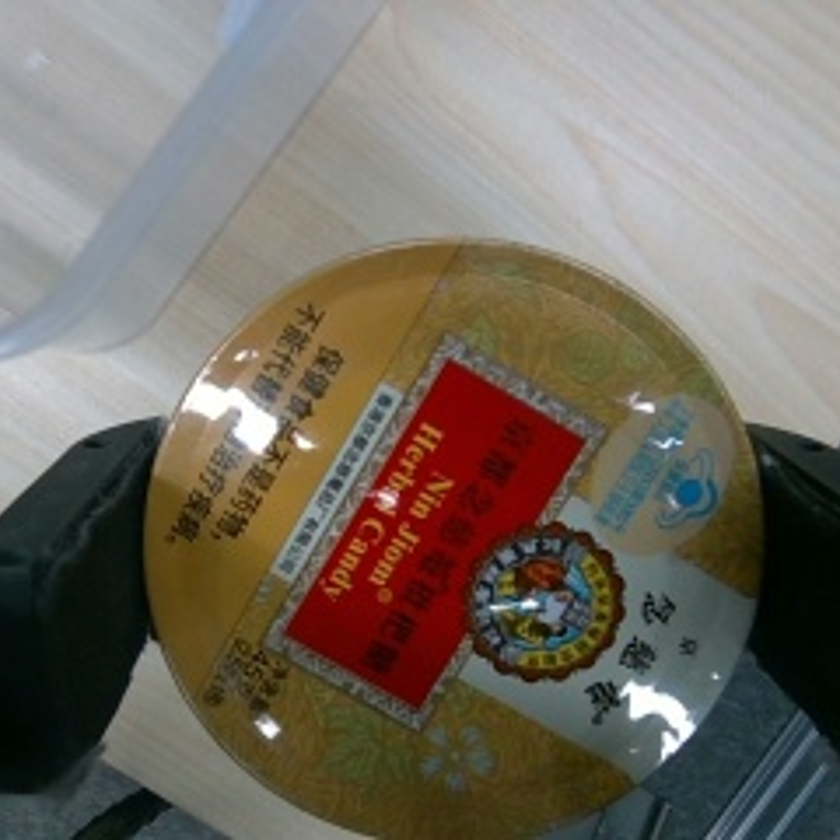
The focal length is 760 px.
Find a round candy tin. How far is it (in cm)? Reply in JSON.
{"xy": [453, 516], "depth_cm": 7.2}
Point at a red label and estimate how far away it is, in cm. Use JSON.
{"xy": [484, 453], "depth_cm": 7.2}
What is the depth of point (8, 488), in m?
0.238
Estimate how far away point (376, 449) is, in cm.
7.2
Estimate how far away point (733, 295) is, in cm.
25.6
